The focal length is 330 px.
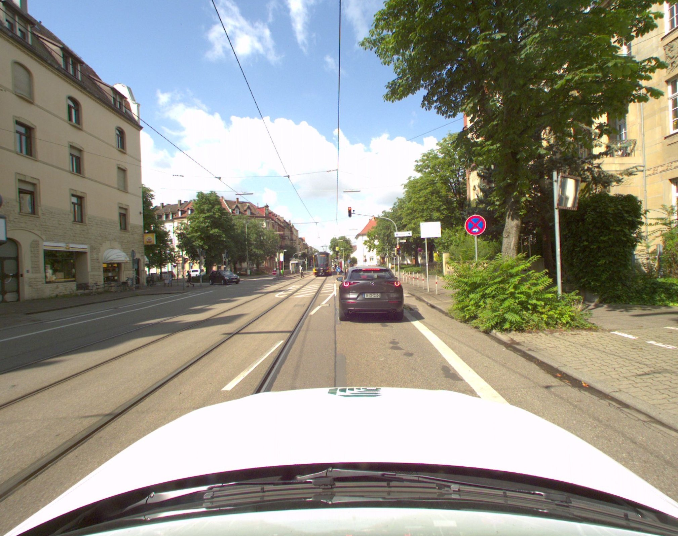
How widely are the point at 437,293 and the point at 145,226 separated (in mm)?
34908

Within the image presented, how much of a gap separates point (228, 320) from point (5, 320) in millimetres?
10479

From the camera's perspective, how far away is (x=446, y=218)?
3459 centimetres

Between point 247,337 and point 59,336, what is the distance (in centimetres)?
566

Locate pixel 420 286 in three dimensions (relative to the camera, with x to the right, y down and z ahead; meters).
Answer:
(5.04, 1.12, 19.86)

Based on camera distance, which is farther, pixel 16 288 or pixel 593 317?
pixel 16 288

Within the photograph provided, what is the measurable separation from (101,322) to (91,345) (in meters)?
4.71

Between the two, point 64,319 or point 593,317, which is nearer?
point 593,317

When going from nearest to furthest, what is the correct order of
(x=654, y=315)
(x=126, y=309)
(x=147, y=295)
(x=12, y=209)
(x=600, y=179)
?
(x=654, y=315), (x=600, y=179), (x=126, y=309), (x=12, y=209), (x=147, y=295)

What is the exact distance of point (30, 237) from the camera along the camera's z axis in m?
20.2

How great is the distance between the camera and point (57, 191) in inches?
879

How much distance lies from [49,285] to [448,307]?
24.4 m

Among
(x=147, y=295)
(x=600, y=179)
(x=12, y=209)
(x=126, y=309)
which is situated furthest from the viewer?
(x=147, y=295)

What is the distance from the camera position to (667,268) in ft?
38.7

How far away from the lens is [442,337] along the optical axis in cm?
680

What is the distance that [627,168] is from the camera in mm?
12384

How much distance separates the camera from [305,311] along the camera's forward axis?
11.1 metres

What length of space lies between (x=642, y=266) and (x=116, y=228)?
3414 cm

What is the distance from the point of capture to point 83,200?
24557 mm

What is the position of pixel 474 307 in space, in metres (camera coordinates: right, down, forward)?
(3.45, 0.99, 8.18)

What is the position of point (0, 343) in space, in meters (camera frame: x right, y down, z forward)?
(-8.64, 1.89, 8.69)

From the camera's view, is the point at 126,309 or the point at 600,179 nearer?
the point at 600,179

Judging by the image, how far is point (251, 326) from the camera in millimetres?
8483
